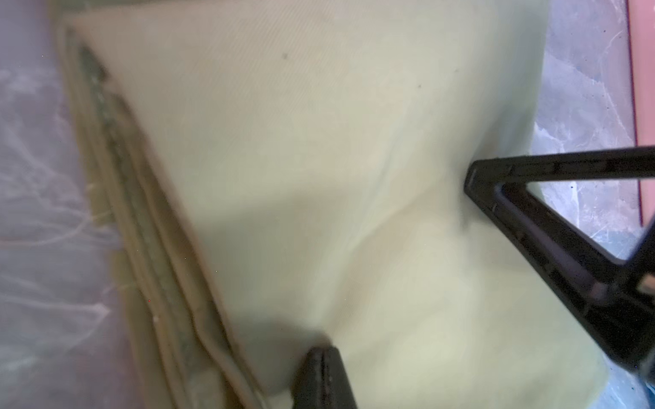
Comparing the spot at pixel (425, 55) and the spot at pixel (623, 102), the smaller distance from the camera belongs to the spot at pixel (425, 55).
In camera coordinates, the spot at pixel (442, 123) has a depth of 115 millimeters.
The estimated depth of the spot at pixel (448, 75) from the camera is 114 millimeters.
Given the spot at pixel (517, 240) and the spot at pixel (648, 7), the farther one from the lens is the spot at pixel (648, 7).
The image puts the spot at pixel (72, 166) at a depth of 68 millimeters.
